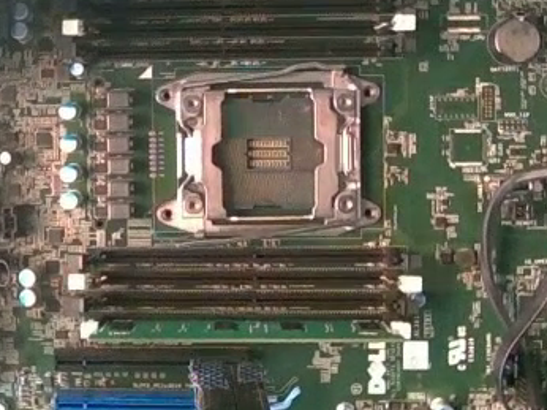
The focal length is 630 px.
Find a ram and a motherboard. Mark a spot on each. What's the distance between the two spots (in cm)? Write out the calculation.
Ram: pixel (242, 328), depth ≈ 27.9 cm
Motherboard: pixel (456, 231), depth ≈ 28.7 cm
Difference in the image plane ≈ 10.8 cm
Depth difference = 28.7 − 27.9 = 0.8 cm
Total distance = √(difference in the image plane² + depth difference²) = √(10.8² + 0.8²) = 10.8 cm
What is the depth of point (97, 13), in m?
0.29
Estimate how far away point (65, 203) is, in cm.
29.1
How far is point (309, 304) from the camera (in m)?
0.29
